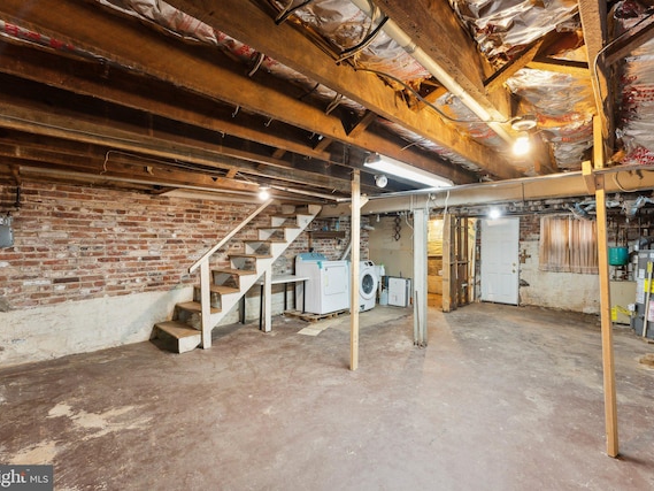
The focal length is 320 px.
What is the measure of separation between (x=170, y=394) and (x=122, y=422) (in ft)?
1.41

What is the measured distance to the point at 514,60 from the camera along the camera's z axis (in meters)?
1.37

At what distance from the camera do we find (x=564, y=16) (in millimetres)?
1043

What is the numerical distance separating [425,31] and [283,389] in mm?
2802

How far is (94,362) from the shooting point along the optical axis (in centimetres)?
353

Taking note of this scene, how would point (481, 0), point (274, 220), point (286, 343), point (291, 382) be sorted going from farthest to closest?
point (274, 220) → point (286, 343) → point (291, 382) → point (481, 0)

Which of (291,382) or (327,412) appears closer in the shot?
(327,412)

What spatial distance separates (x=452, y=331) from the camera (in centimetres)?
460

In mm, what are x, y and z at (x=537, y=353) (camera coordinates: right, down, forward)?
(2512, 1288, 3659)

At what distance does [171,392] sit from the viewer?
283 centimetres

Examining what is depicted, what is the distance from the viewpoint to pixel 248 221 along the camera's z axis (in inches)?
190

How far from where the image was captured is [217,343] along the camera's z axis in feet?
13.5

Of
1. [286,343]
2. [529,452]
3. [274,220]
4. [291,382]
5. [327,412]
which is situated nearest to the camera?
[529,452]

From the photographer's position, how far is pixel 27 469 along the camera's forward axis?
1.94 meters

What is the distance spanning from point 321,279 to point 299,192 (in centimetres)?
168

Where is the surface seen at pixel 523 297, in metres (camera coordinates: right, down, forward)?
(3.99, 1.05, 6.24)

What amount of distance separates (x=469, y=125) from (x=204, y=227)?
3.85m

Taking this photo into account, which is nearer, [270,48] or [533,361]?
[270,48]

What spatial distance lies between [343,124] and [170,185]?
2.35 meters

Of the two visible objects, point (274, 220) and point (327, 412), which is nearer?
point (327, 412)

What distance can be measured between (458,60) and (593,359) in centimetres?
392

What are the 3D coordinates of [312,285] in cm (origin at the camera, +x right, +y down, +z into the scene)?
(-24, 68, 533)

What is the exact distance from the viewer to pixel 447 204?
3771 mm
